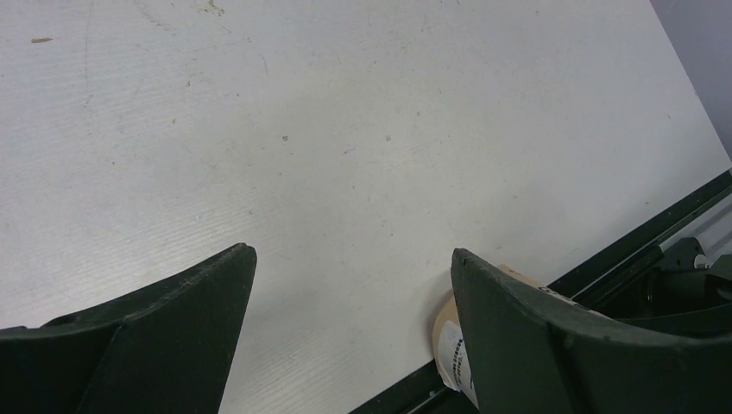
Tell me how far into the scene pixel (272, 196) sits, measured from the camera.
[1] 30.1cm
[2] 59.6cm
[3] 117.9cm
1
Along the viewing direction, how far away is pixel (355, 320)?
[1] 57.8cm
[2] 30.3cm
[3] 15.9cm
2
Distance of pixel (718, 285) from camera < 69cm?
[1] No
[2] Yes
2
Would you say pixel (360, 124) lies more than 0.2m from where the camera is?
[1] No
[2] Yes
2
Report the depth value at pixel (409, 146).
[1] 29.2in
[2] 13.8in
2
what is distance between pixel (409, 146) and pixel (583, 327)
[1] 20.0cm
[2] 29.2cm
2
